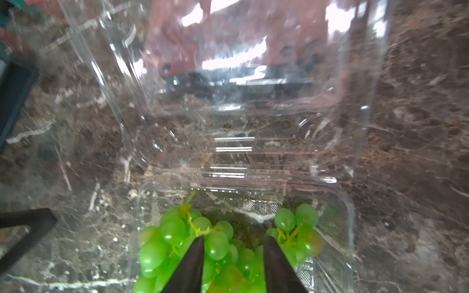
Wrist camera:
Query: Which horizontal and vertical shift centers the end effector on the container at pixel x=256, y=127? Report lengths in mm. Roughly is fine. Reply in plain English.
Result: The move is 26 mm to the right and 26 mm up.
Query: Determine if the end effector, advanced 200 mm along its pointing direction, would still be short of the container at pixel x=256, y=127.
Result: no
